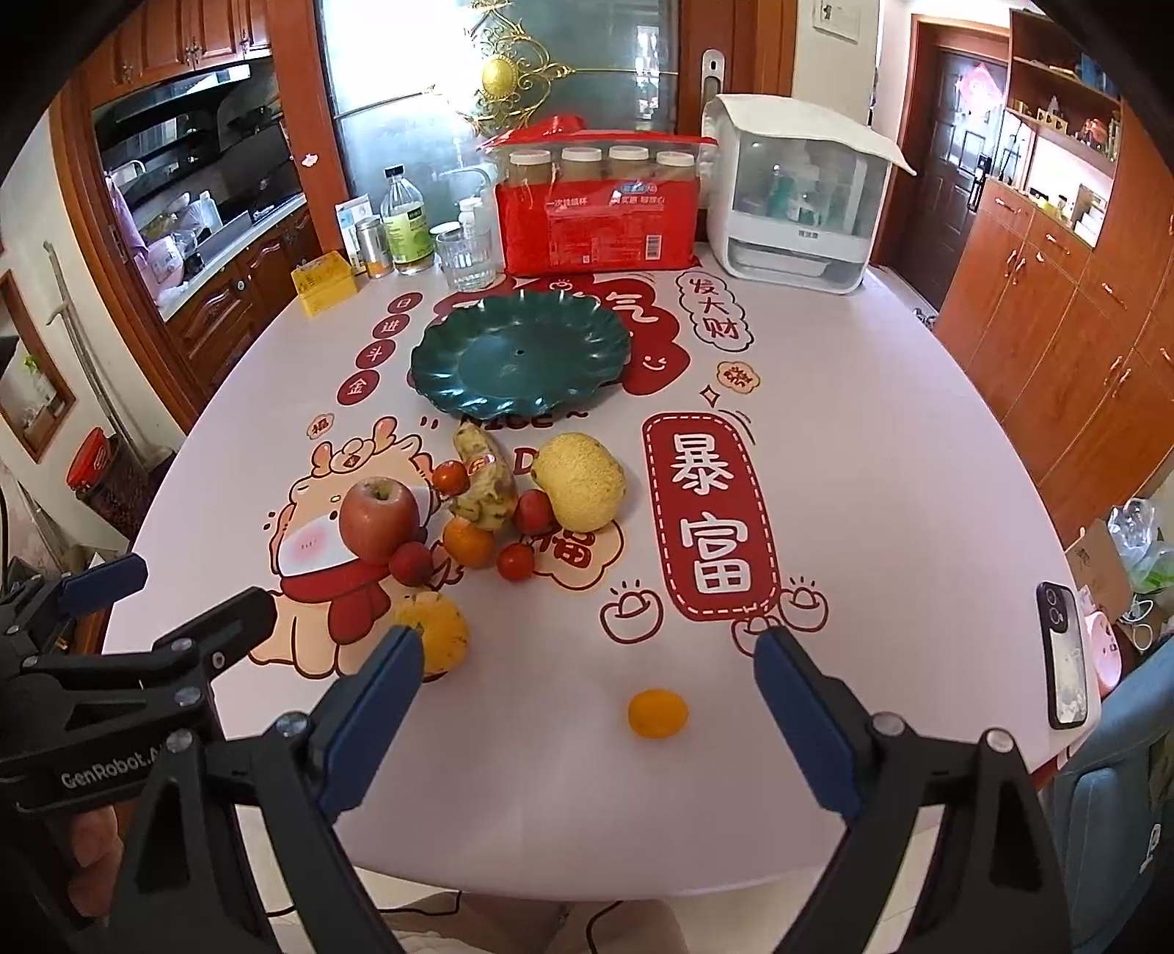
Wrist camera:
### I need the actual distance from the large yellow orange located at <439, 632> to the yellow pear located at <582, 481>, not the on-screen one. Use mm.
I'd say 136 mm.

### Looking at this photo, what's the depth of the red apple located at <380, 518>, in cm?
It's 30.2 cm away.

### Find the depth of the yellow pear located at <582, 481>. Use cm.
30.4 cm, roughly.

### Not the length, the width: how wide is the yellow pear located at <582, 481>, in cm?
Around 5.6 cm, I'd say.

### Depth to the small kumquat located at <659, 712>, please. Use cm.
Approximately 24.6 cm.

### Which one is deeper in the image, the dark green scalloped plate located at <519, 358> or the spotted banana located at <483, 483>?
I'd go with the dark green scalloped plate.

